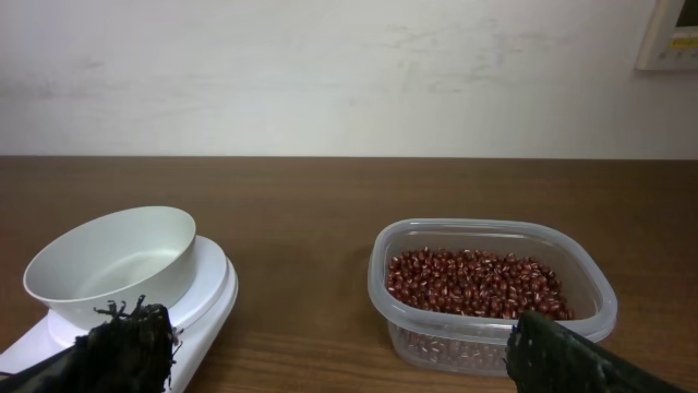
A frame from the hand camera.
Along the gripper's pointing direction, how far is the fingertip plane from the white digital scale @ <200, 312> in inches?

5.7

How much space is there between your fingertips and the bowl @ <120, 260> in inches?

12.4

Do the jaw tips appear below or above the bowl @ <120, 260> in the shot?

below

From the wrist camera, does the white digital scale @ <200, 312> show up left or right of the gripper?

left

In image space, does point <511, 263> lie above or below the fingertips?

above

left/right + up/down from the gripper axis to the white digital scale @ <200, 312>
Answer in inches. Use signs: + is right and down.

-4.6, 5.2

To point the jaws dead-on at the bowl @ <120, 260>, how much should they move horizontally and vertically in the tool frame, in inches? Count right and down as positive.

-8.3, 4.7

